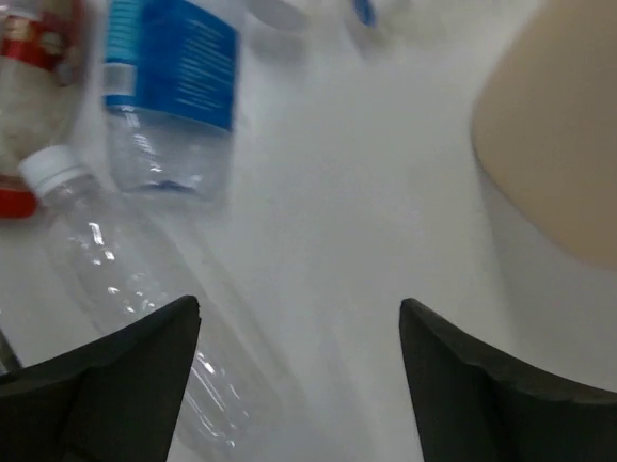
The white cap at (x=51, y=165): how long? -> 29 millimetres.
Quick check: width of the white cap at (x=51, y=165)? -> 21 millimetres.
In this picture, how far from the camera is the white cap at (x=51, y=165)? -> 235 millimetres.
